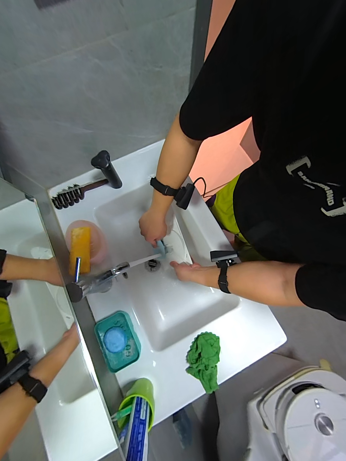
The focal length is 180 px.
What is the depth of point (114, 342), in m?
0.490
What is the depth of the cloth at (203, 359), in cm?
49.4
